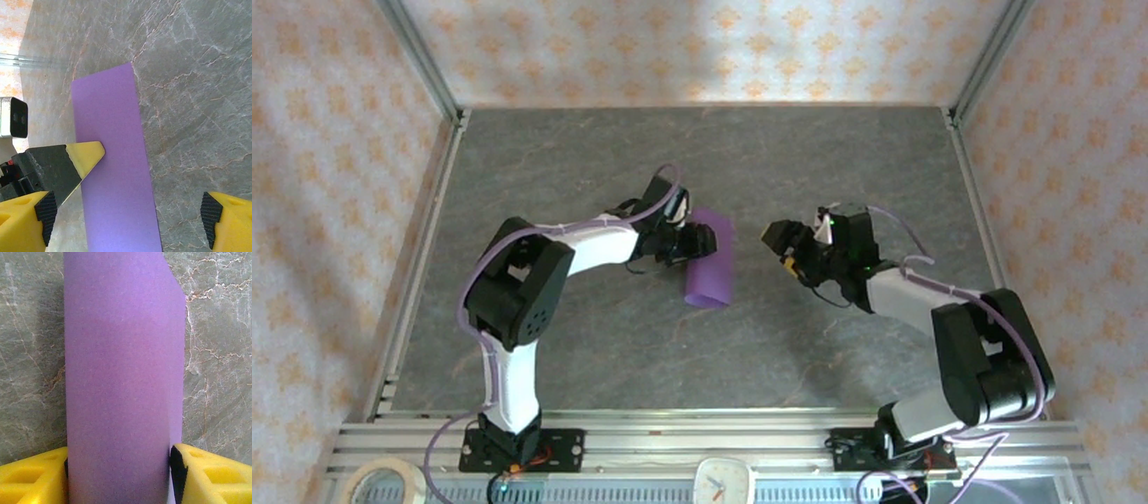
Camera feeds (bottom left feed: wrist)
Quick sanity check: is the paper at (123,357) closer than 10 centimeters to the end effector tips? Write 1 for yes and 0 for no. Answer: 1
